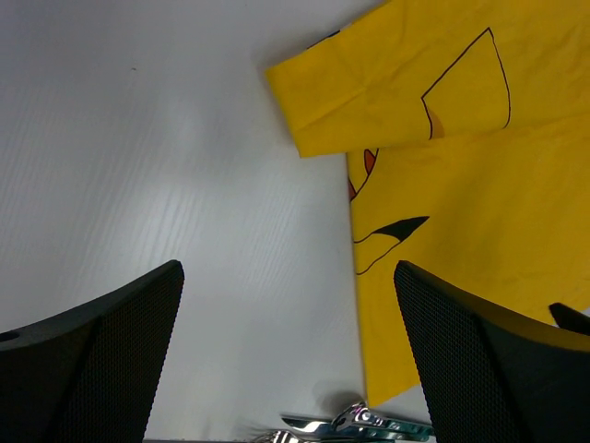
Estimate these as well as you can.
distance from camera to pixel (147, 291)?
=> 4.4 inches.
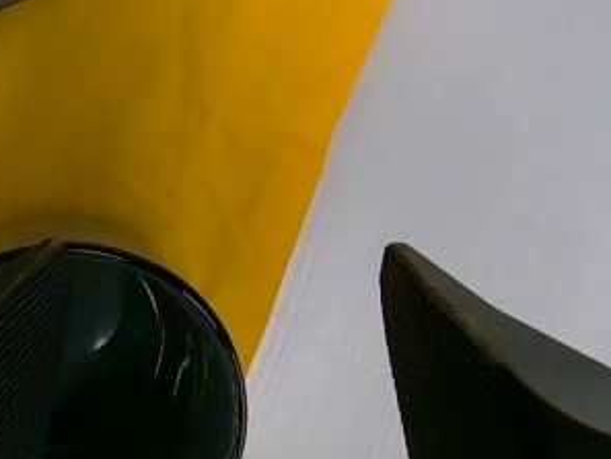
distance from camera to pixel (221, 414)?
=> 8.3 inches.
